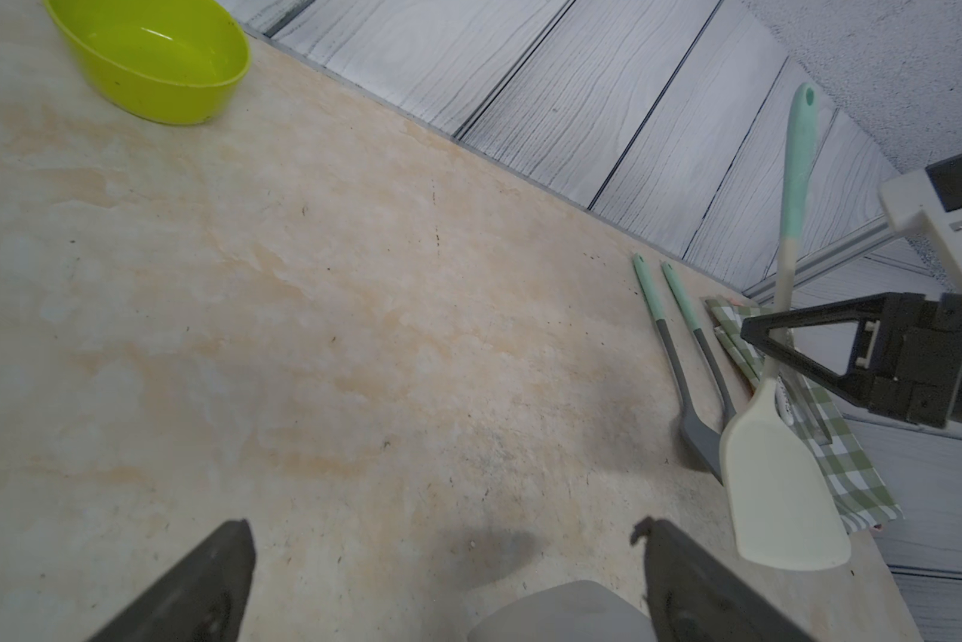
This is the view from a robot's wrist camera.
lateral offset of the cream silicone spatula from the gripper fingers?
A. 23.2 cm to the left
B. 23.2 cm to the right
B
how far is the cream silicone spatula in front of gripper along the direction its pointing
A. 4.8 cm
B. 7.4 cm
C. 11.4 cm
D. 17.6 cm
C
